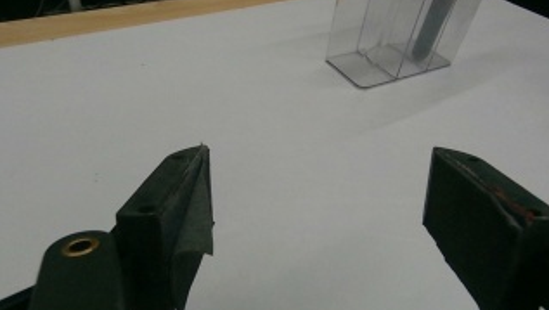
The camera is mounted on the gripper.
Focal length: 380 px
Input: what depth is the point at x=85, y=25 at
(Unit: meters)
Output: about 0.412 meters
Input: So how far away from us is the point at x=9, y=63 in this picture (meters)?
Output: about 0.312 meters
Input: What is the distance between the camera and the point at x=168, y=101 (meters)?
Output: about 0.295 meters
